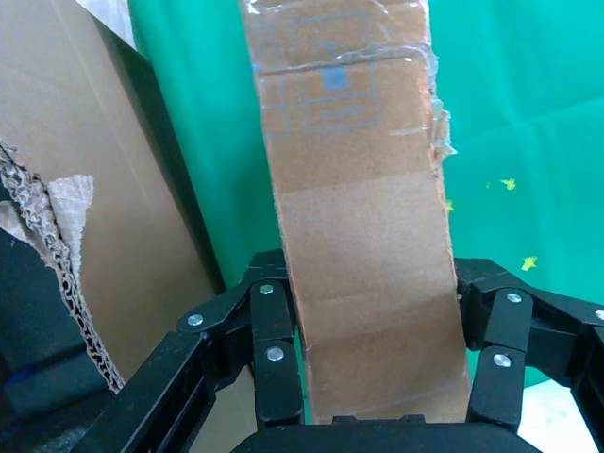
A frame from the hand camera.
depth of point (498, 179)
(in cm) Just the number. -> 37.0
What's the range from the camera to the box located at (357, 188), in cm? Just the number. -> 12.1
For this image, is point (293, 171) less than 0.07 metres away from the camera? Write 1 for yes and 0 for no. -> 0
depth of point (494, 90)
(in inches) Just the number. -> 13.9
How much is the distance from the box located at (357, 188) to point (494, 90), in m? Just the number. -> 0.298
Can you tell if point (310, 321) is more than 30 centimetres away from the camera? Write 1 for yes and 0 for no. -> 0
